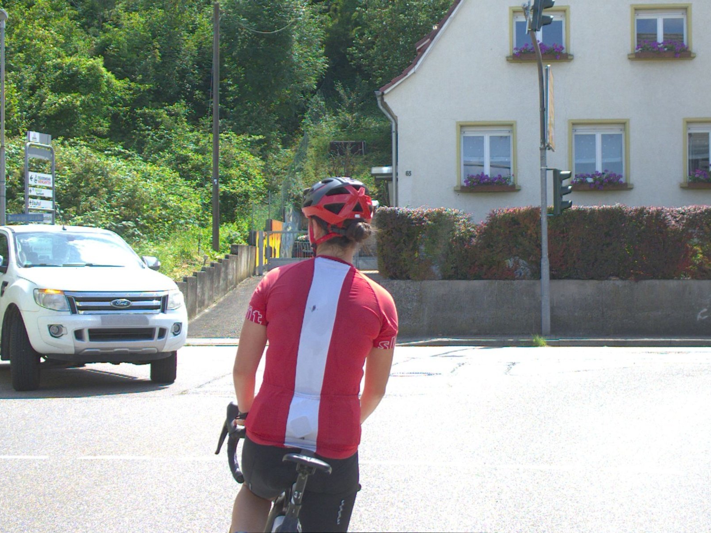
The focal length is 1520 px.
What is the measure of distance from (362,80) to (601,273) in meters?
37.0

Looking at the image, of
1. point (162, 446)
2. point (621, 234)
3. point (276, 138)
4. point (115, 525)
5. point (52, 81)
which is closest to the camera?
point (115, 525)

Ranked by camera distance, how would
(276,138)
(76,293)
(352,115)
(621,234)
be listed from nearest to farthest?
(76,293) → (621,234) → (276,138) → (352,115)

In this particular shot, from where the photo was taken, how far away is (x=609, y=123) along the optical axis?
114 ft

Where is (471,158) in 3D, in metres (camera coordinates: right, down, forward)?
(2.67, -2.47, 35.02)

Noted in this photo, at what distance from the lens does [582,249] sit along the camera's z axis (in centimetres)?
2941

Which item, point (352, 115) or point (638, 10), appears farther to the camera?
point (352, 115)

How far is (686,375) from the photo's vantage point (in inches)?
713

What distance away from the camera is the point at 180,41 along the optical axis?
53827 millimetres

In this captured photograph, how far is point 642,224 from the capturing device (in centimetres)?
2934

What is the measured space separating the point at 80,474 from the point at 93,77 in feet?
119

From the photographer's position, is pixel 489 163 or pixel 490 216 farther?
pixel 489 163

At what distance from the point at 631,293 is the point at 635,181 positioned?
5.68 metres

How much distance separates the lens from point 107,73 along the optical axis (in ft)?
147

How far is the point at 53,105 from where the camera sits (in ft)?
145

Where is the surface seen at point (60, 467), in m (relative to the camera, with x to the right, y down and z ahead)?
(-2.06, 1.39, 10.61)

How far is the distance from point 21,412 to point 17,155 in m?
17.4

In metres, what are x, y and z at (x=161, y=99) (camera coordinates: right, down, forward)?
(-6.73, -5.76, 52.64)

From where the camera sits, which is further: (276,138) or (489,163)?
(276,138)

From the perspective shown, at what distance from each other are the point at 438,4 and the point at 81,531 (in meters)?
53.2

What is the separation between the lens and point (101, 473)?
33.3 ft

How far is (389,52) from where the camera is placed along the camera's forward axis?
60449 millimetres

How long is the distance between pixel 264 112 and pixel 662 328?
2826 cm
